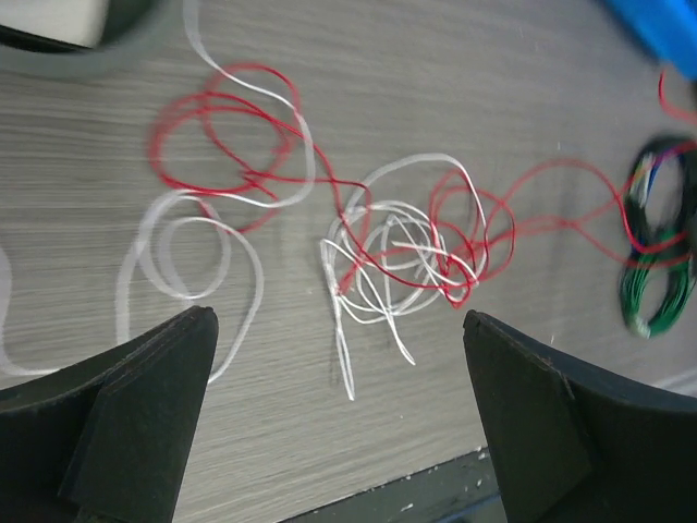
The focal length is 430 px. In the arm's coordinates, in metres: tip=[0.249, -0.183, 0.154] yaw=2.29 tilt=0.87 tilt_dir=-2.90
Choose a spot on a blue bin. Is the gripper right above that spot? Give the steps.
Blue bin: at (664, 22)
Going straight down, the gripper lands at: (234, 266)
Error right in the picture ≈ 0.377 m
Error up in the picture ≈ 0.204 m
Picture right, in the arm's axes = (cos(yaw), sin(yaw)) = (cos(2.29), sin(2.29)) = (-0.659, 0.752)
Picture up, in the arm's axes = (-sin(yaw), cos(yaw)) = (-0.752, -0.659)
Move = error right × picture right + error up × picture up = 0.377 × (-0.659, 0.752) + 0.204 × (-0.752, -0.659) = (-0.402, 0.149) m
Target = tip + move = (0.249, -0.183) + (-0.402, 0.149) = (-0.153, -0.034) m
Length of the move = √((-0.402)² + 0.149²) = 0.429 m
Lined up (within 0.02 m)? 0.429 ≥ 0.02, so no
